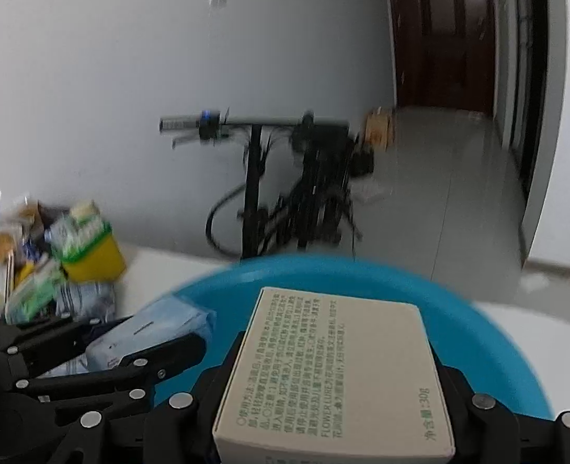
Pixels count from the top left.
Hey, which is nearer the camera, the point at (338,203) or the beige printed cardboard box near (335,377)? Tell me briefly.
The beige printed cardboard box near (335,377) sits closer.

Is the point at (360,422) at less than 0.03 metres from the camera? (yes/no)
No.

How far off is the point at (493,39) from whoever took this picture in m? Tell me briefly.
The depth is 2.53 metres.

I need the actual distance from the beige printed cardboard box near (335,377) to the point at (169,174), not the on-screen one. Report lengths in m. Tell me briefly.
approx 1.06 metres

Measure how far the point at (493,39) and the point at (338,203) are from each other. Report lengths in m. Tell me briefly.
Straight line: 3.03 metres.

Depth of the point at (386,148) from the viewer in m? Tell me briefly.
The point at (386,148) sits about 2.60 metres away.

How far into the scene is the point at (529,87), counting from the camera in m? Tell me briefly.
Around 1.55 metres.

